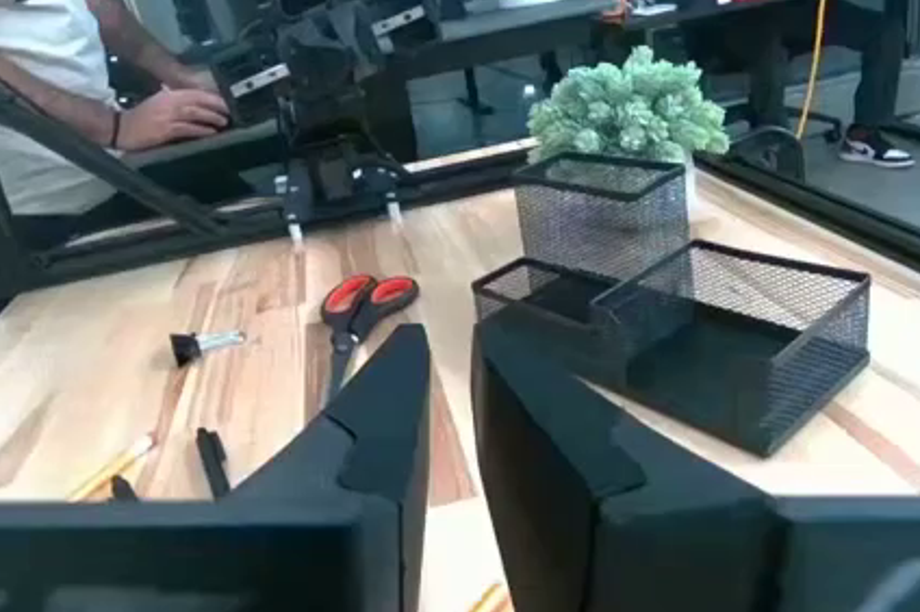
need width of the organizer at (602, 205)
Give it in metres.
0.108 metres
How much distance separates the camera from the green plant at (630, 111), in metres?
0.536 metres
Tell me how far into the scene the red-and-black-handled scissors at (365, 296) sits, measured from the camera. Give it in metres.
0.555 metres
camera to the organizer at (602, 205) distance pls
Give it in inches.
17.1 inches
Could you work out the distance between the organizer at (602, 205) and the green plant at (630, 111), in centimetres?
13.6 centimetres
